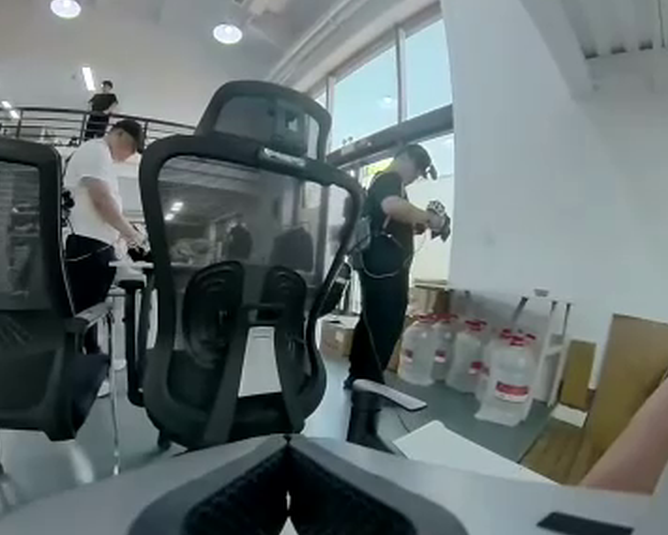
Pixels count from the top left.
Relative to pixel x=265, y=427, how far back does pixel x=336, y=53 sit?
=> 3.585 m.
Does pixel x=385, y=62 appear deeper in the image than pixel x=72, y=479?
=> Yes.
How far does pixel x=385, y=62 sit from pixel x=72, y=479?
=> 5.342 m.
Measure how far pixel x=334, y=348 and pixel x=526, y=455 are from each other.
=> 1.801 m.
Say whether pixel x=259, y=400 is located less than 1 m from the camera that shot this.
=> Yes.
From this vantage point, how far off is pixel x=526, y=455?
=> 1.154 m.
